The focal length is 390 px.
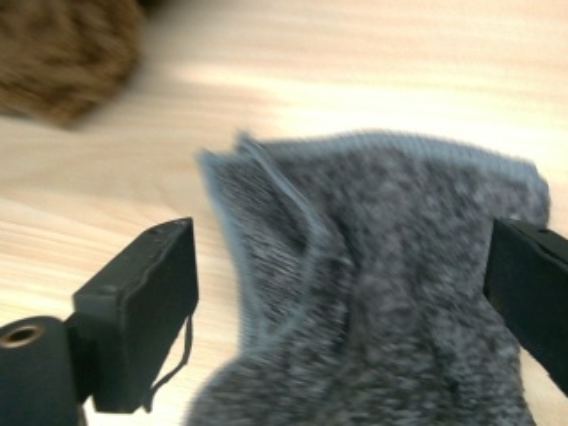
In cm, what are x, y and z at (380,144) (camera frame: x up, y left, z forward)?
(2.8, -4.0, 15.7)

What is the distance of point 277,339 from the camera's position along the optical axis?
15.1 centimetres

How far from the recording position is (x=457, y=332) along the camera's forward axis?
0.142 metres

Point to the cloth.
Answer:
(391, 267)

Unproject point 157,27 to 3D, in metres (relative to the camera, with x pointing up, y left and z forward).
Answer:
(0.109, 0.074, 0.229)

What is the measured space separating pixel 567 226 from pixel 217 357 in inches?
6.43

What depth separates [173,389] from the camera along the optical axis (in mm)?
166

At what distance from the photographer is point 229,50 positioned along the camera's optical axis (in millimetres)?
217

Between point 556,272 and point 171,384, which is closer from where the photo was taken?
point 556,272

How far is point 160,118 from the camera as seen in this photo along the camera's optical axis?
0.686 ft

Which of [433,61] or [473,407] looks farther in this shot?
[433,61]

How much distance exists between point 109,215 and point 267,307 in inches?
3.79

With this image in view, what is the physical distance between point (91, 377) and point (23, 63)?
0.157m

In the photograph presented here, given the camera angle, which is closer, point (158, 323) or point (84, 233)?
point (158, 323)

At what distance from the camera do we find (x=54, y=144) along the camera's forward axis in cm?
21.2

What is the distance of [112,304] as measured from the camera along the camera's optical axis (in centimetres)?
6.4

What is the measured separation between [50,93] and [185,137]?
0.205 ft

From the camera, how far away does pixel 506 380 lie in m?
0.140
